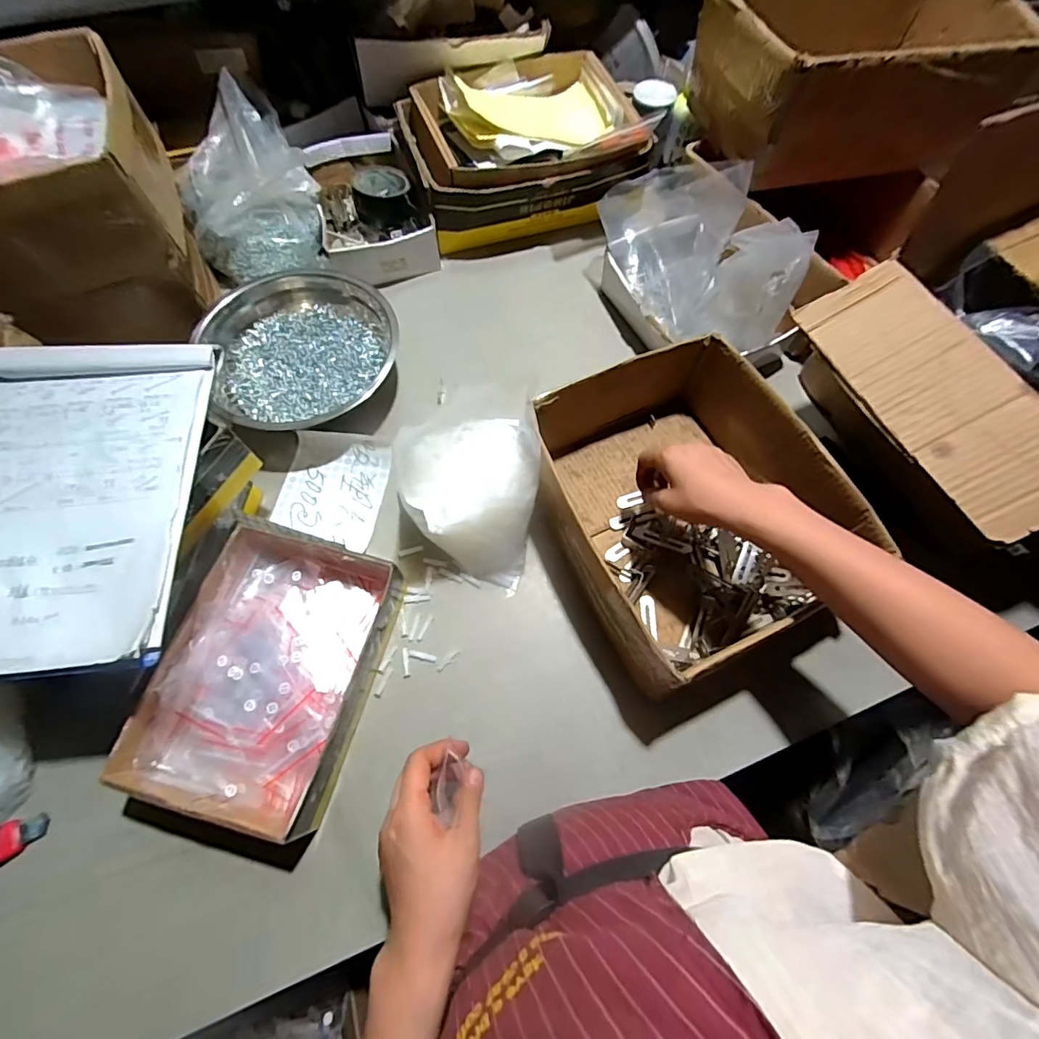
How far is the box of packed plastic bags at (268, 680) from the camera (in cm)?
49.0
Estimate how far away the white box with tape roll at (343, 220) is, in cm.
76.0
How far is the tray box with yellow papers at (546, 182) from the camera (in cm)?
76.6
